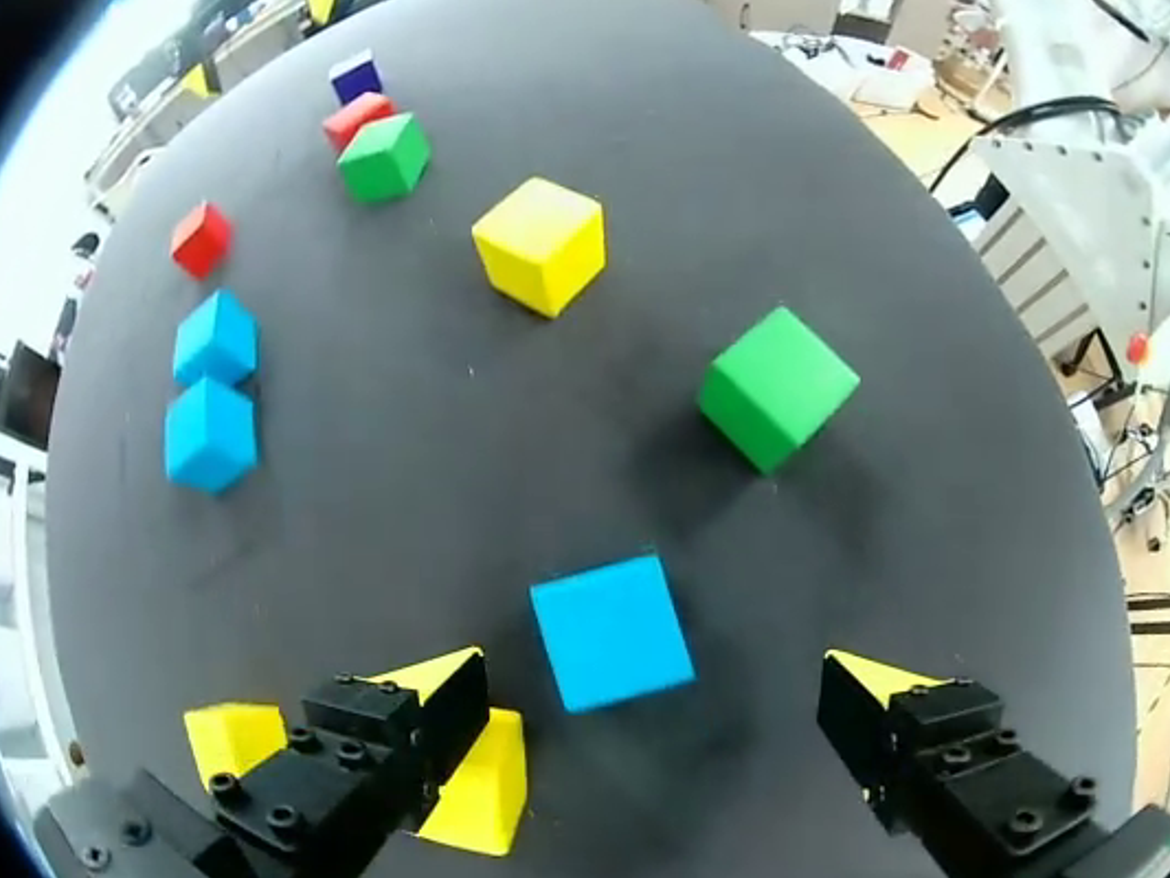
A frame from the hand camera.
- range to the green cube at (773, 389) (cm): 11
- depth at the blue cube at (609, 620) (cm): 10
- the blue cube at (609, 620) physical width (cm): 3
